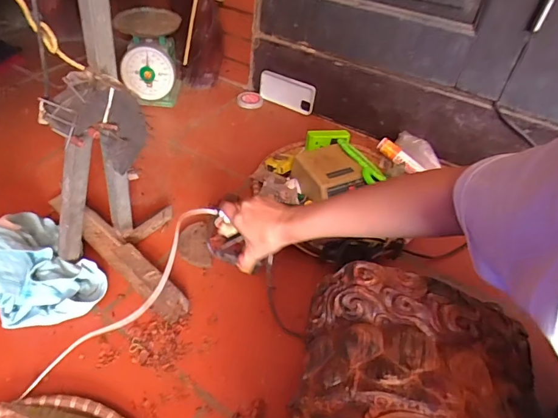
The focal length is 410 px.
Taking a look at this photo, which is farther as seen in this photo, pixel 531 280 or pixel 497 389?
pixel 497 389

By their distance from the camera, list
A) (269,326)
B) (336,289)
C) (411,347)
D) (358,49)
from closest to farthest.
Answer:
1. (411,347)
2. (336,289)
3. (269,326)
4. (358,49)

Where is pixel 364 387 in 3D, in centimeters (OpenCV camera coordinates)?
(7.7, 16.2, 38.1)

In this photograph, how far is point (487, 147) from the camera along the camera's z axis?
2.861 feet

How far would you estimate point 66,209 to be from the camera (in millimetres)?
576

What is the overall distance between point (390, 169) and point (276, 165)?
0.238 m

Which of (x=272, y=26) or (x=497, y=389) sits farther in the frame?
(x=272, y=26)

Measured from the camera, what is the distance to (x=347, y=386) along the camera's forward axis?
388 mm

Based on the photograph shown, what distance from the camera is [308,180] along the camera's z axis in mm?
802

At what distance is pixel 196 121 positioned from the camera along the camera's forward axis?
1023mm

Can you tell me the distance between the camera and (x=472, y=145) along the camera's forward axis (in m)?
0.911

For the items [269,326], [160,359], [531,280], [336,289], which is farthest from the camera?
[269,326]

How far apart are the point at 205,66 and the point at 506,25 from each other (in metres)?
0.703

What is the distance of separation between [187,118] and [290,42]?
31.8cm

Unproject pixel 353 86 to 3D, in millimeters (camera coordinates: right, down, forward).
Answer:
(172, -287, 984)

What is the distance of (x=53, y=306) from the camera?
590 millimetres

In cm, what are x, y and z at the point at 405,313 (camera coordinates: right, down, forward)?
(13.1, 10.9, 44.2)

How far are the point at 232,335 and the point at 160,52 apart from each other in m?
0.731

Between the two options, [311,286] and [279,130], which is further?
[279,130]

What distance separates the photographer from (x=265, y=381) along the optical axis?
58.6 cm

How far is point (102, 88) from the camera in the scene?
1.592ft

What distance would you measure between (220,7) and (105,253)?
0.710 m

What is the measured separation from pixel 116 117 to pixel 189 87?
25.90 inches
